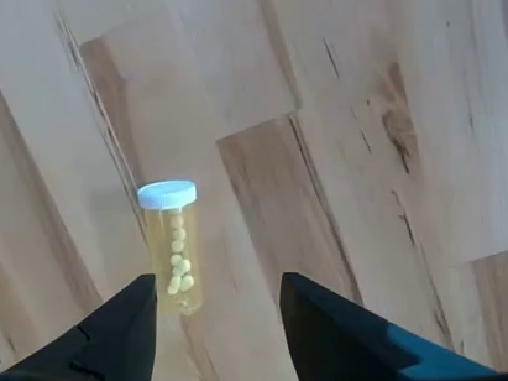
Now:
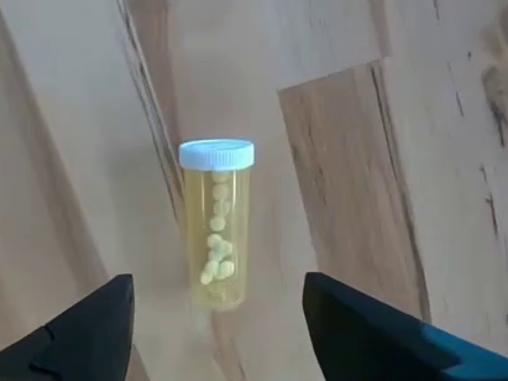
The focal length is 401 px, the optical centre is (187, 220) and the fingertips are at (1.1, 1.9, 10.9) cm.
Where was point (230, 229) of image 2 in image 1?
[186, 250]
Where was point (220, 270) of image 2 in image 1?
[183, 283]
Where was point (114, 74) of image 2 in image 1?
[89, 137]
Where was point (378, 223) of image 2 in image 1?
[311, 240]
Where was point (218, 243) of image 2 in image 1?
[179, 261]
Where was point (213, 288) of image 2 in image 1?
[177, 298]
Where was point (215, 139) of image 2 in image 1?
[167, 181]
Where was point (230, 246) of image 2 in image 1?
[189, 264]
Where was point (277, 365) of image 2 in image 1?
[240, 358]
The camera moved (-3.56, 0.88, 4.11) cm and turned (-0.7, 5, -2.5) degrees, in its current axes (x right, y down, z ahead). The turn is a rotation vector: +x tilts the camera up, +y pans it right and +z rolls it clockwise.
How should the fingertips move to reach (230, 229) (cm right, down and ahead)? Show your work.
In image 1: (186, 250)
Lens distortion: small
With the camera's turn undone = (186, 250) rotated by (0.7, -5, 2.5) degrees = (150, 244)
Parallax in x = 150 - 230 = -80 px
Pixels from centre = 150 - 187 = -37 px
Depth = (focal length × move right - pixels from centre × move ahead) / parallax = (401 × (-3.56) - (-37) × 4.11) / (-80) = (-1427.56 - (-152.07)) / (-80) = -1275.49 / (-80) = 15.9 cm
Right of the camera = (x - centre x) × depth / focal length = (230 - 187) × 15.9 / 401 = 1.7 cm
Down from the camera = (y - centre y) × depth / focal length = (229 - 220) × 15.9 / 401 = 0.4 cm
From the fingertips = (right, down, depth) - fingertips = (1.7, 0.4, 15.9) - (1.1, 1.9, 10.9) = (0.6, -1.5, 5.0) cm
Is that point where the fingertips would close? no
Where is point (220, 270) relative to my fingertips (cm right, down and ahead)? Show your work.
In image 1: (183, 283)
Lens distortion: small
With the camera's turn undone = (183, 283) rotated by (0.7, -5, 2.5) degrees = (145, 277)
Parallax in x = 145 - 220 = -75 px
Pixels from centre = 145 - 187 = -42 px
Depth = (focal length × move right - pixels from centre × move ahead) / parallax = (401 × (-3.56) - (-42) × 4.11) / (-75) = (-1427.56 - (-172.62)) / (-75) = -1254.94 / (-75) = 16.7 cm
Right of the camera = (x - centre x) × depth / focal length = (220 - 187) × 16.7 / 401 = 1.4 cm
Down from the camera = (y - centre y) × depth / focal length = (270 - 220) × 16.7 / 401 = 2.1 cm
From the fingertips = (right, down, depth) - fingertips = (1.4, 2.1, 16.7) - (1.1, 1.9, 10.9) = (0.3, 0.2, 5.8) cm
Is that point where the fingertips would close? no
